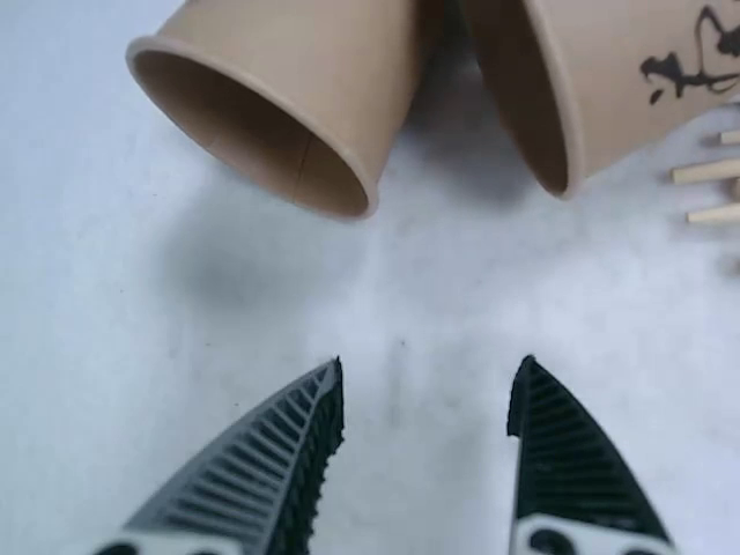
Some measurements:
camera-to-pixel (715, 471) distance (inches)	4.9
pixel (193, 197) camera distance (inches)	7.8
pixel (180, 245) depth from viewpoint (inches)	7.7
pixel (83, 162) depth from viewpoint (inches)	8.8
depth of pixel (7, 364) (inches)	8.3
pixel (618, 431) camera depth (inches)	5.2
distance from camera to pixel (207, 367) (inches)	7.0
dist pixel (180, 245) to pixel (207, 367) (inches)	1.9
